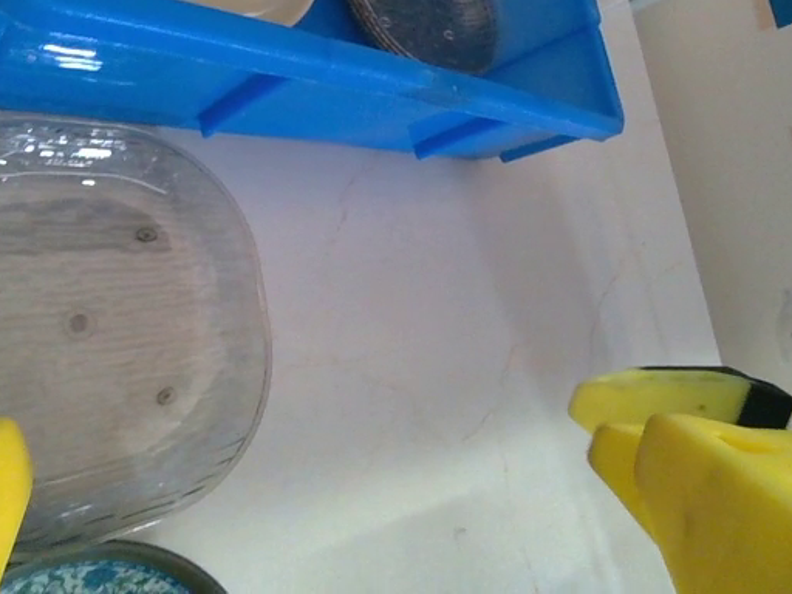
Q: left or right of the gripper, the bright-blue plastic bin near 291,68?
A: Left.
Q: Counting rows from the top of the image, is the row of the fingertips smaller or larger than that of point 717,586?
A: Smaller.
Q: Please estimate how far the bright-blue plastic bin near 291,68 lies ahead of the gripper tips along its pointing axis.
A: 13.4 centimetres.
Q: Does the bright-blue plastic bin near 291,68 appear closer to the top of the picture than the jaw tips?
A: Yes.
